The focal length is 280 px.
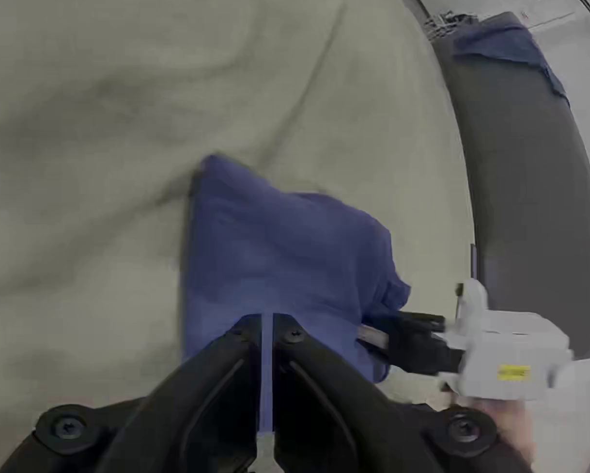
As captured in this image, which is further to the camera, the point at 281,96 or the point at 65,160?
the point at 281,96

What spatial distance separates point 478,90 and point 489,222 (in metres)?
0.570

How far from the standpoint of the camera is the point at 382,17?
54.4 cm

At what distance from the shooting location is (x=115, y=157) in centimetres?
14.1

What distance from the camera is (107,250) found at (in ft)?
0.450

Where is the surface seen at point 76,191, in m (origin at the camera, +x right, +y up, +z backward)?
(-0.126, 0.022, -0.125)

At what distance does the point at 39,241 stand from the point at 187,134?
123 millimetres

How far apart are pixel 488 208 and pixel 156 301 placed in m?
1.055

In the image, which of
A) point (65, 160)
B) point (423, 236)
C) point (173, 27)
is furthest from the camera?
point (423, 236)

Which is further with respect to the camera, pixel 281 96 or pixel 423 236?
pixel 423 236

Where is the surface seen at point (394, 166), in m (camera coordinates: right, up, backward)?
(0.160, 0.106, -0.414)

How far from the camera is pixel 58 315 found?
11.3 centimetres

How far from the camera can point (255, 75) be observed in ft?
0.735

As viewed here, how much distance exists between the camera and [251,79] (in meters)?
0.221

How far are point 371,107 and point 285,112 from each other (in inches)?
8.02

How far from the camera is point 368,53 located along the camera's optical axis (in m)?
0.416

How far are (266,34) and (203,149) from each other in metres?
0.164

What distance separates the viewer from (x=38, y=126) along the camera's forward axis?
105mm

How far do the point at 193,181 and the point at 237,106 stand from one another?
0.081m

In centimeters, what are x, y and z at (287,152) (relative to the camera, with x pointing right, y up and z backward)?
(-0.6, 7.7, -24.6)

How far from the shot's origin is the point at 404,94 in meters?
0.516

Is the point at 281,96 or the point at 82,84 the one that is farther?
the point at 281,96

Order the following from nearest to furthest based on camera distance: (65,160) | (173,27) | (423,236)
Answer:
(65,160) → (173,27) → (423,236)
